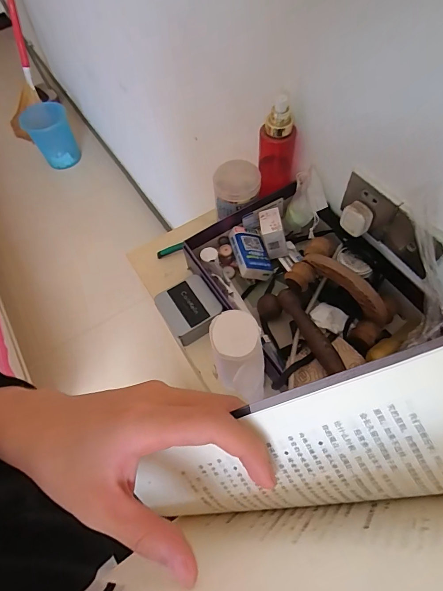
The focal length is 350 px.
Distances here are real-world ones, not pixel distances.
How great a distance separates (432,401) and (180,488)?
0.154 m

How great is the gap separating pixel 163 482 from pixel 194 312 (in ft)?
1.079

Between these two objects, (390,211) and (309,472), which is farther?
(390,211)

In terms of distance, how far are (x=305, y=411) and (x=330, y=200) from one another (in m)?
0.509

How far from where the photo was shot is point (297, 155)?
24.24 inches

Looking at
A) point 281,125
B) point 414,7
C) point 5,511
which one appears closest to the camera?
point 5,511

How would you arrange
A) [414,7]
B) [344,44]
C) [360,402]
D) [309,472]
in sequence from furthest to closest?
1. [344,44]
2. [414,7]
3. [309,472]
4. [360,402]

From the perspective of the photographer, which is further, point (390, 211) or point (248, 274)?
point (248, 274)

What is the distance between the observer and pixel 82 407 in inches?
8.47

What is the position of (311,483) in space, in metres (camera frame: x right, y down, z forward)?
(0.049, 0.104, 0.193)

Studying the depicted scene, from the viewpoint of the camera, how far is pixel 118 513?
0.583ft

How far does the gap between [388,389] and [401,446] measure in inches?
1.25

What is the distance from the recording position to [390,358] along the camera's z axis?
0.160 meters

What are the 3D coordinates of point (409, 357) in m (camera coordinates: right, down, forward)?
(0.085, 0.028, 0.158)

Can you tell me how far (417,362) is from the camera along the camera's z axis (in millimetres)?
157

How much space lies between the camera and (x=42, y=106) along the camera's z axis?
2135 mm

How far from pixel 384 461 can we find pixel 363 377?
4.8cm

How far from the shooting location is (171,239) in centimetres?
67.4

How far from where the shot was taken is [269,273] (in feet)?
1.937

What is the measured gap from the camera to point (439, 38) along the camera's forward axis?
1.456ft

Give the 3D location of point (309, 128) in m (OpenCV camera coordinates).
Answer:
(0.143, -0.271, 0.568)

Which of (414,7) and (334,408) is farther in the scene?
(414,7)

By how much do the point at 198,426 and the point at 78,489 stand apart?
0.073 m
